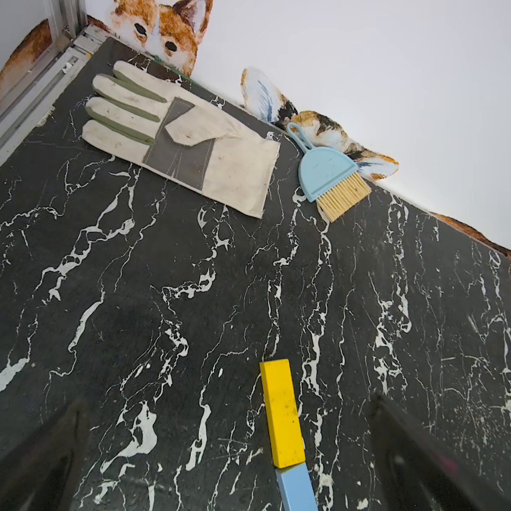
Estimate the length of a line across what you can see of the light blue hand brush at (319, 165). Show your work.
Actual span ≈ 16.0 cm
Edges: (288, 123), (351, 206)
Span in pixels = √((351 − 288)² + (206 − 123)²) = 104 px
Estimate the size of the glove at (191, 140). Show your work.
Actual span ≈ 24.4 cm
Edges: (93, 97), (270, 175)
Span in pixels = √((270 − 93)² + (175 − 97)²) = 193 px
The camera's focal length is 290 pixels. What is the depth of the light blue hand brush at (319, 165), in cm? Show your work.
Distance = focal length × actual span / span in pixels = 290 × 16.0 / 104 = 44.6 cm
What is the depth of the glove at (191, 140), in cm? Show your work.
Distance = focal length × actual span / span in pixels = 290 × 24.4 / 193 = 36.7 cm
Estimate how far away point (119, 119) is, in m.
0.355
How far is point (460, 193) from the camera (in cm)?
47.8
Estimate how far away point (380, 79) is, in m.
0.382
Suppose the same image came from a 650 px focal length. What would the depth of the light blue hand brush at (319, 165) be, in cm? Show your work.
Distance = focal length × actual span / span in pixels = 650 × 16.0 / 104 = 100.0 cm
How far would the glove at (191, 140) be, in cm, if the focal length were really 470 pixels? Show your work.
Distance = focal length × actual span / span in pixels = 470 × 24.4 / 193 = 59.4 cm
